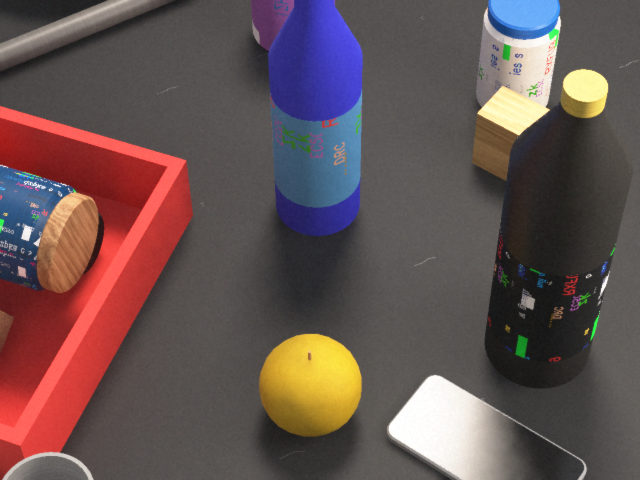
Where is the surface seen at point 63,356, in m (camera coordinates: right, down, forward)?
(-0.199, 0.090, 1.149)

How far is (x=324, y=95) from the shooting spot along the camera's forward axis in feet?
3.854

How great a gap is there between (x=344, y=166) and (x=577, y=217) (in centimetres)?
27.2

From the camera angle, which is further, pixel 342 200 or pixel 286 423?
pixel 342 200

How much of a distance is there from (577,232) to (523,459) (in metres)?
0.212

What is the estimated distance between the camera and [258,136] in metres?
1.389

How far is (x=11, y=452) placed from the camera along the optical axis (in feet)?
3.663

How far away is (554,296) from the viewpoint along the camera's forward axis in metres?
1.113

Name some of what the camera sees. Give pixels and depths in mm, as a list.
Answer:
- jar [518, 49]: 1317 mm

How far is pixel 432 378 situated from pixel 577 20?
45.9 cm

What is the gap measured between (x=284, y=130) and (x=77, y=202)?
180 millimetres

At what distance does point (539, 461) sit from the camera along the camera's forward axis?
1164 mm

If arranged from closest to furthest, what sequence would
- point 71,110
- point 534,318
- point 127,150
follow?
point 534,318 → point 127,150 → point 71,110

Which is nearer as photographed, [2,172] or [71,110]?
[2,172]

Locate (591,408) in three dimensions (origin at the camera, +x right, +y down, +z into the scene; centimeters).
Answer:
(22.1, 13.7, 120.3)

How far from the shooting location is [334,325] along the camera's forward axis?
4.121ft

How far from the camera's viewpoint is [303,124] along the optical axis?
1202mm

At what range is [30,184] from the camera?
3.863 ft
